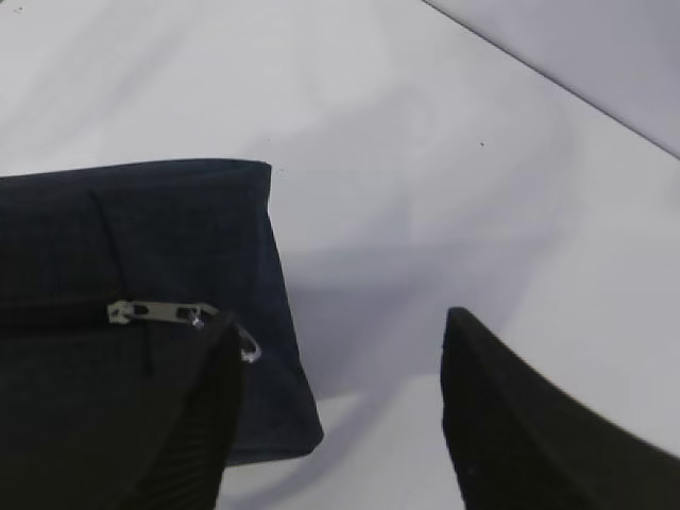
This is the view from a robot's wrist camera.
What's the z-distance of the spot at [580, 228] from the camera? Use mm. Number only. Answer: 296
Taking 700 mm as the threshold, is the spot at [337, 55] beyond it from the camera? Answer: No.
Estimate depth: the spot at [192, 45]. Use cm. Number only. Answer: 48.6
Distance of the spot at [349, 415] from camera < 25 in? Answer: Yes.
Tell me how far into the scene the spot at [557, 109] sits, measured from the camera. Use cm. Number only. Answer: 33.0
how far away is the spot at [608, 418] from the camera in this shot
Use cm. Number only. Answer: 25.5
